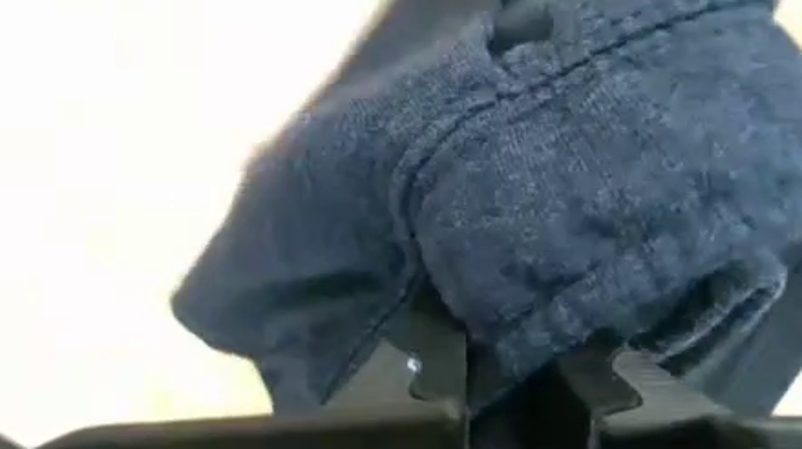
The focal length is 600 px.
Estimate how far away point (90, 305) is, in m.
0.226
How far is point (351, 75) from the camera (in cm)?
20.5
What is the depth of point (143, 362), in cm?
22.8
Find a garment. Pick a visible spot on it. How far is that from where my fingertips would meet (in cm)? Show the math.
Where the fingertips would meet: at (504, 298), depth: about 10.9 cm
Garment: at (559, 156), depth: about 9.9 cm
Ahead = object depth - fingertip depth = 9.9 - 10.9 = -1.0 cm
Right of the fingertips: about 0.8 cm
Down from the fingertips: about -2.5 cm
Distance = sqrt(ahead^2 + right^2 + down^2) = sqrt((-1.0)^2 + 0.8^2 + (-2.5)^2) = 2.8 cm
